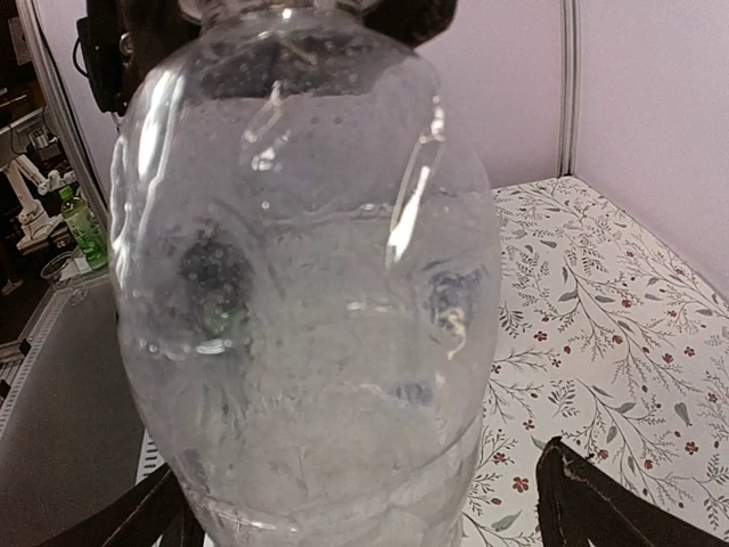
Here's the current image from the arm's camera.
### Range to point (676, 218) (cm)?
52.1cm.

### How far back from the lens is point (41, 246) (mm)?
990mm.

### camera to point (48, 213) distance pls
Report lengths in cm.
102.2cm.

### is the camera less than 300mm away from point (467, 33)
No.

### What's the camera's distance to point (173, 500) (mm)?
72mm.

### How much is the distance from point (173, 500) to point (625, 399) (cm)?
44.7cm.

